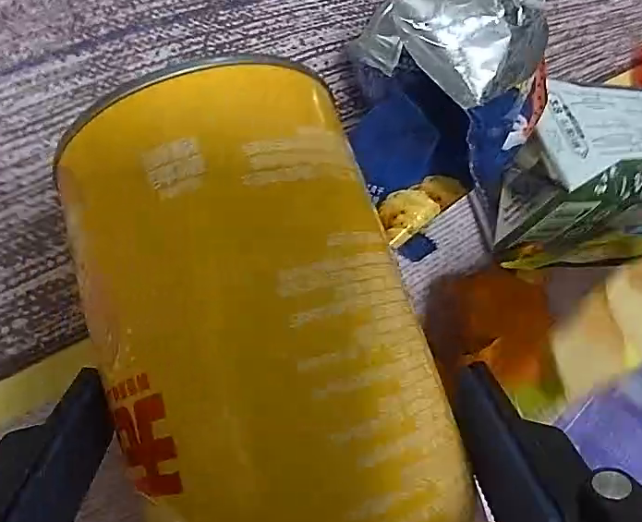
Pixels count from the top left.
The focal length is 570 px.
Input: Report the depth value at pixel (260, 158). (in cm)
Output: 8.5 centimetres
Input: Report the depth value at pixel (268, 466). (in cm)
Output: 7.5 centimetres
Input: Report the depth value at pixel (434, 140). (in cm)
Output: 15.0 centimetres
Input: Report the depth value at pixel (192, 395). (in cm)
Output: 7.9 centimetres
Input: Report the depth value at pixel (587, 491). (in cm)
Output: 7.3 centimetres
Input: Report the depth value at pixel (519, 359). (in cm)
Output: 13.4 centimetres
